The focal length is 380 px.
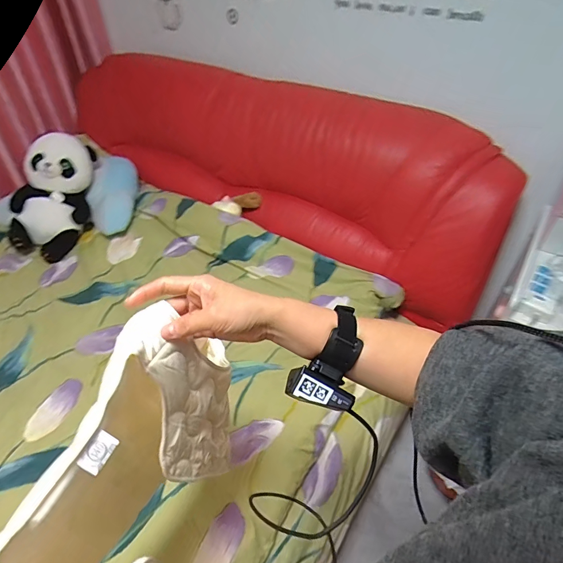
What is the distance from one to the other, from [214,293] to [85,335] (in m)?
0.997

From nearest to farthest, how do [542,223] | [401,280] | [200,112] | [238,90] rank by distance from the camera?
[542,223]
[401,280]
[238,90]
[200,112]

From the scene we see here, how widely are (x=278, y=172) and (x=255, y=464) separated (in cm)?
102.2

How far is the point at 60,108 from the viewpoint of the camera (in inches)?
68.04

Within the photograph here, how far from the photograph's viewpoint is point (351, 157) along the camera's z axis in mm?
1203

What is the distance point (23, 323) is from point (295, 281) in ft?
2.891

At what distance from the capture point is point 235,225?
1.328 meters

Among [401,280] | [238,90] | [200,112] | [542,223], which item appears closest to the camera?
[542,223]

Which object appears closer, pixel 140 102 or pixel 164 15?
pixel 164 15

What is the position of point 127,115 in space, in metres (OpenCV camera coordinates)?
(-0.709, -0.764, 1.744)

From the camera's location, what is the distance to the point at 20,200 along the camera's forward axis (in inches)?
51.85

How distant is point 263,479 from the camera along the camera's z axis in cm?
83.6

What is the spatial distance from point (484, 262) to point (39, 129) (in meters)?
1.927

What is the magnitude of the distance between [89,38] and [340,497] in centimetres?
199.9

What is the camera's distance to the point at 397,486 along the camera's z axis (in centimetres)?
136.9

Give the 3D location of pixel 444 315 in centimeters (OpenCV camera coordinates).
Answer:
(55.0, 11.3, 127.7)

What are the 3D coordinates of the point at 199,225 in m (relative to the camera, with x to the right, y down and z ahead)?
(-0.295, -0.203, 1.361)

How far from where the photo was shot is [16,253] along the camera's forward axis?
134.7 centimetres

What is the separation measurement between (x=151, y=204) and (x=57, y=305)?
50.3cm

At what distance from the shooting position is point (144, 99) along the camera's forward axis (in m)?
1.683

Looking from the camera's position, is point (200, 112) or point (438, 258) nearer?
point (438, 258)

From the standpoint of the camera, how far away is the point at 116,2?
1.546 meters

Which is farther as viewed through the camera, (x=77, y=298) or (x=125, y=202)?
(x=125, y=202)
